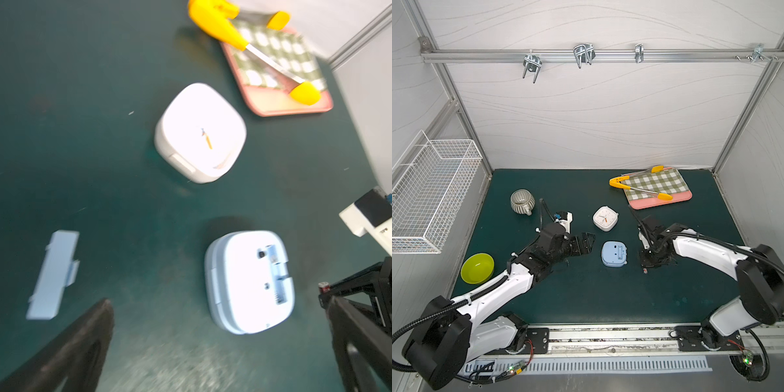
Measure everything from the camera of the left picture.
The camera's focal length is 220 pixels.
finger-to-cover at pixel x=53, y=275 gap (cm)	14
